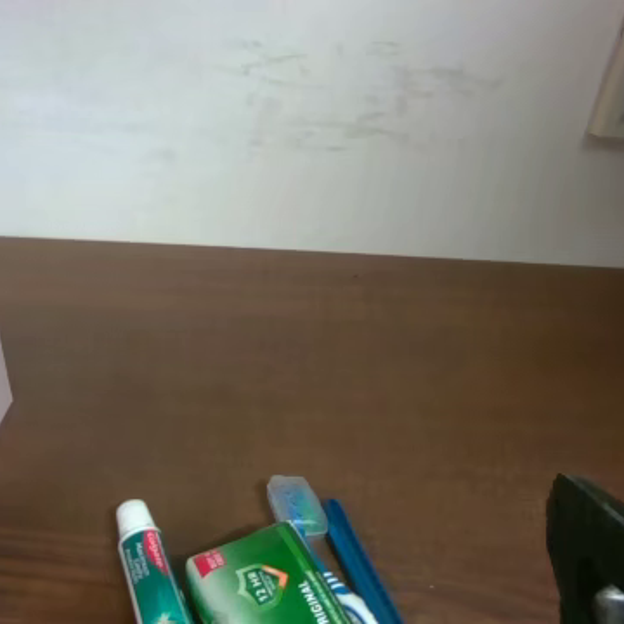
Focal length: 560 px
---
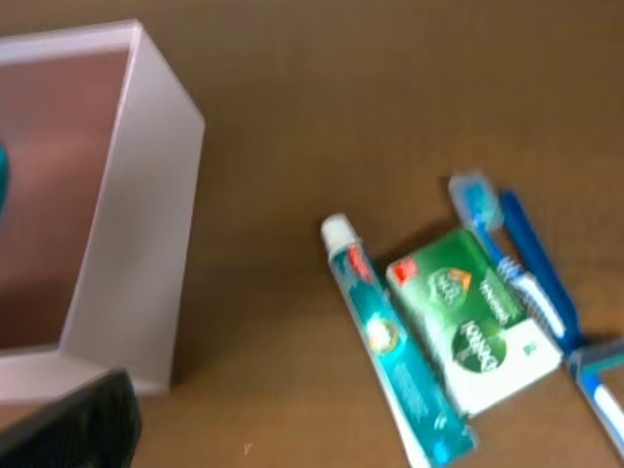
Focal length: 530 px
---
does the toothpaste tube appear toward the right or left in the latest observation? Right
